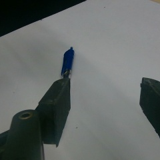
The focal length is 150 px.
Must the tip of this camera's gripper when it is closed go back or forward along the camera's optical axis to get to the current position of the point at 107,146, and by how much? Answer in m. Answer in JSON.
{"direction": "forward", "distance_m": 0.039}

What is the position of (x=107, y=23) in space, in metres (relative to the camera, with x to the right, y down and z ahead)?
(0.057, -0.117, 0.293)

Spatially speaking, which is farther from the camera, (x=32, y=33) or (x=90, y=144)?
(x=32, y=33)

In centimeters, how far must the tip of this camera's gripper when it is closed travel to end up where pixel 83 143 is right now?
7.7

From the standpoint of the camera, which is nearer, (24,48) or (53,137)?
(53,137)

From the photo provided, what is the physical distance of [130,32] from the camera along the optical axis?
0.266 metres

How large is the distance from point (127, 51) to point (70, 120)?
0.476 feet

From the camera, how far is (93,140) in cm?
15.5

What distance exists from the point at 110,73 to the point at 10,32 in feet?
0.773

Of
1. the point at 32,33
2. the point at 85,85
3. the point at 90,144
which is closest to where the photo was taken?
the point at 90,144

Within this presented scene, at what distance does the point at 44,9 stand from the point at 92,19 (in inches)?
5.58

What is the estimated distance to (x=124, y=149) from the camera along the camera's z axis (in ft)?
0.478

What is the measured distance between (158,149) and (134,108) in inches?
1.97

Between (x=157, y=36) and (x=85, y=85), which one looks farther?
(x=157, y=36)

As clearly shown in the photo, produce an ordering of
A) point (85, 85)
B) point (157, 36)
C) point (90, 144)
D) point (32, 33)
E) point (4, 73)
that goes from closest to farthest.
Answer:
point (90, 144)
point (85, 85)
point (4, 73)
point (157, 36)
point (32, 33)

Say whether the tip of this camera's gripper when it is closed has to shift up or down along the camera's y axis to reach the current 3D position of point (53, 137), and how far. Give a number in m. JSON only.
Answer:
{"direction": "down", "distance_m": 0.021}

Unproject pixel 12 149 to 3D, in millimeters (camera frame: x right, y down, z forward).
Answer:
(-23, 24, 52)

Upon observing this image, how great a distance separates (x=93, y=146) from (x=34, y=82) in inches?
4.76

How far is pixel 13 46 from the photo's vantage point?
270 mm

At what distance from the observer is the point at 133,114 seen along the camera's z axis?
0.168 metres

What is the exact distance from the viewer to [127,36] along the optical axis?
0.852 ft

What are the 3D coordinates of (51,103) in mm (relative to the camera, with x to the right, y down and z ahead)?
(-13, 11, 69)

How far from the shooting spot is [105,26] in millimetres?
285

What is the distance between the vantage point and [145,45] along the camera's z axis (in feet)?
0.787

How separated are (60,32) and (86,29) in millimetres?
51

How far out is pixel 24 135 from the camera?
58 mm

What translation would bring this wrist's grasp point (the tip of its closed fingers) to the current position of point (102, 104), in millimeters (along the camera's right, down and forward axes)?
(9, 24, 69)
